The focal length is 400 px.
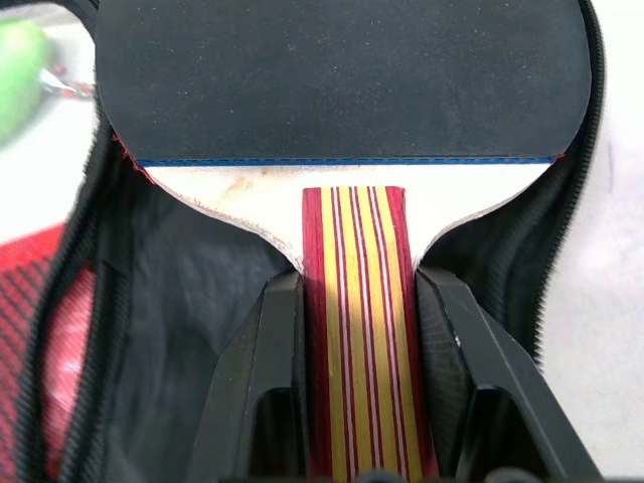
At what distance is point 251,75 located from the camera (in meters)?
0.107

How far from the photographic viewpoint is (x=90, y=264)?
134 mm

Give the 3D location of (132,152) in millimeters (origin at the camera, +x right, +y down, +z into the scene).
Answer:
(-47, -23, 101)

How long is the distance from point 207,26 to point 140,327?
9.3 cm

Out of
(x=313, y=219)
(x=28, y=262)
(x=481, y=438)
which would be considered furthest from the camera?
(x=28, y=262)

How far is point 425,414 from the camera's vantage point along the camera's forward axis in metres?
0.074

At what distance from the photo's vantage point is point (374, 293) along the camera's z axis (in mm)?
81

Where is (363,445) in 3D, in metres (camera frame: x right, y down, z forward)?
(0.008, 0.037, 0.072)

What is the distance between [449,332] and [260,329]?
32 millimetres

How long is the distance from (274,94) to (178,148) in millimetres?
29

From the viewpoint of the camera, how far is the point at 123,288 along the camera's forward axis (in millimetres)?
132

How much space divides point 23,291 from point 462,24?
6.40 inches

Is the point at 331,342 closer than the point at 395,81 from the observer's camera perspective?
Yes

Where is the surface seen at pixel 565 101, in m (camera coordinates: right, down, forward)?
(0.068, -0.038, 0.107)

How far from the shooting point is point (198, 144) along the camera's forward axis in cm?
10.2

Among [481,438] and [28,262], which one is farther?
[28,262]

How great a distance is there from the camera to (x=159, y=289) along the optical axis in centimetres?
12.9

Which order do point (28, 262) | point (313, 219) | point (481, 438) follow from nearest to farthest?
point (481, 438) → point (313, 219) → point (28, 262)

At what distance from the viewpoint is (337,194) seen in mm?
95

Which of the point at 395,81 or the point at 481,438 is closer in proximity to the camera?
the point at 481,438

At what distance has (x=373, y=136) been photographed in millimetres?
103

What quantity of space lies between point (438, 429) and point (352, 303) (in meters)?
0.027
